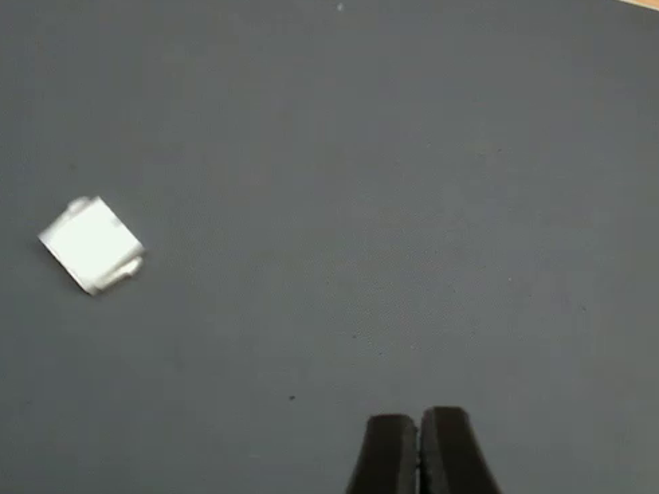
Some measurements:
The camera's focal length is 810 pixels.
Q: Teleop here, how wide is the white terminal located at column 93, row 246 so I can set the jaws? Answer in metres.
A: 0.031 metres
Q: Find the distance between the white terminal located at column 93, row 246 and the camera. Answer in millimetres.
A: 281 millimetres
